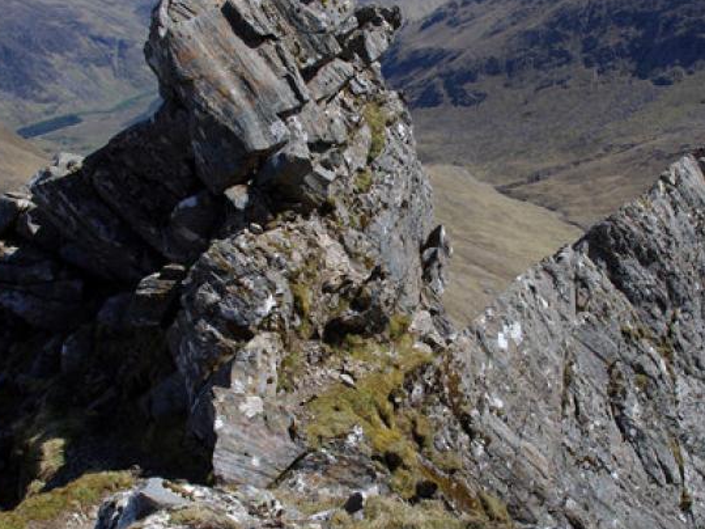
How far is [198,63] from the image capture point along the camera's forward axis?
3348cm

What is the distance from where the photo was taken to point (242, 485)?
2168 centimetres

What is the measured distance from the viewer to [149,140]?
36.0 metres

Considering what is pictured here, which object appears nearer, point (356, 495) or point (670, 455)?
point (356, 495)

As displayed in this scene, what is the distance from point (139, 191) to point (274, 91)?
26.1 ft

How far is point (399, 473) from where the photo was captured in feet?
78.5

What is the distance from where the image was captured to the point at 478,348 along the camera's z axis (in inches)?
1170

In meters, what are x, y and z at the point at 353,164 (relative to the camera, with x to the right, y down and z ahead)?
(0.06, -4.90, 38.17)

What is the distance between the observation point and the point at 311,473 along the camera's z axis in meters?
23.0

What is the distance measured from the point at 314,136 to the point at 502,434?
16785mm

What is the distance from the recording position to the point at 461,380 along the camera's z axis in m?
28.3

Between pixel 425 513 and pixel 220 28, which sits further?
pixel 220 28

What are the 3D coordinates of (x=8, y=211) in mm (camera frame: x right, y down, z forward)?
(-19119, -2949, 43603)

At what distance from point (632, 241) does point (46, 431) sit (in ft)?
94.3

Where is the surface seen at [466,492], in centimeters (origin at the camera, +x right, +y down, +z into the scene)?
(364, 730, 2496)

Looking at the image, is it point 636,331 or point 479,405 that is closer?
point 479,405

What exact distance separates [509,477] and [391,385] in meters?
5.10

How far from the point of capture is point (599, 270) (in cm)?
3829

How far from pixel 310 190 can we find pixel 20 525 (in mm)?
16946

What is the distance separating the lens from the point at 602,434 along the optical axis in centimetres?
3207

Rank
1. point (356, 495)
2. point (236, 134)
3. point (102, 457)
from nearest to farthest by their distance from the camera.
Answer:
point (356, 495) → point (102, 457) → point (236, 134)

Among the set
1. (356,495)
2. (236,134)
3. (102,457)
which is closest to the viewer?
(356,495)

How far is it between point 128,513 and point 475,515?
11.6 metres
